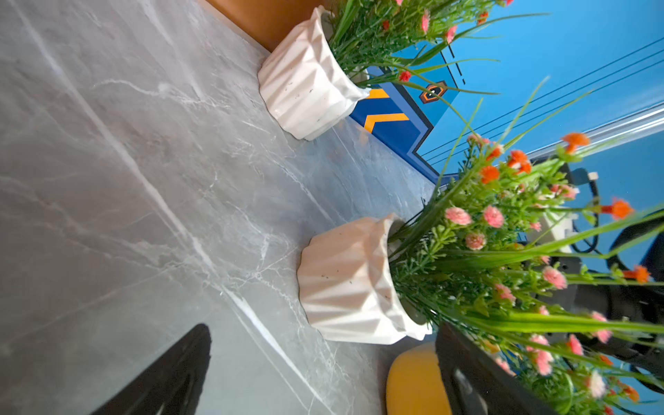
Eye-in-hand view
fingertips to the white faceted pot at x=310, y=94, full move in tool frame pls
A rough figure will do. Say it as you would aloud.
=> Left one centimetre / up eight centimetres / forward sixteen centimetres
